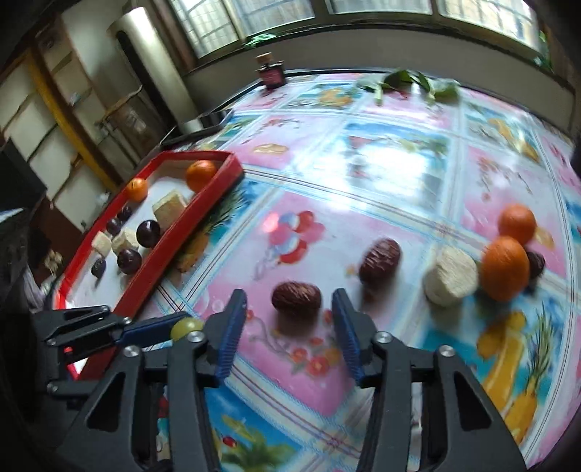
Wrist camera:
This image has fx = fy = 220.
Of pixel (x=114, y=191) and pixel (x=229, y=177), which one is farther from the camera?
pixel (x=114, y=191)
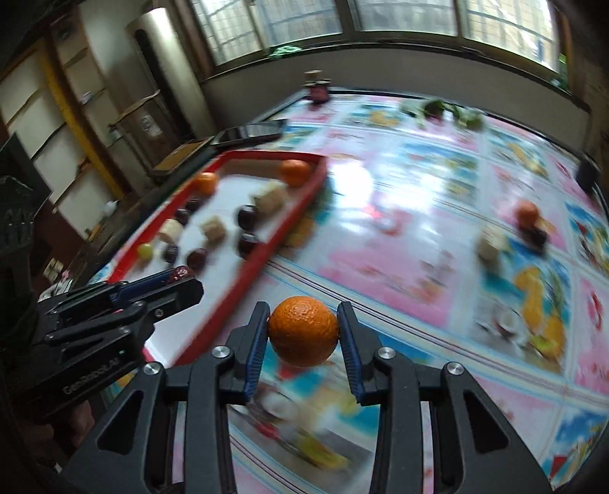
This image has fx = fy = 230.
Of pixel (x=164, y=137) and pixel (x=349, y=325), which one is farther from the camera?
pixel (x=164, y=137)
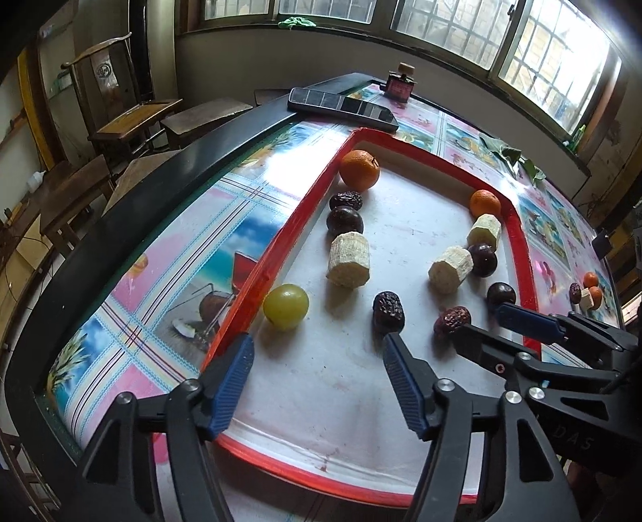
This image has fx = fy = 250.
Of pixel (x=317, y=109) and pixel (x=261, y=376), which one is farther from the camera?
pixel (x=317, y=109)
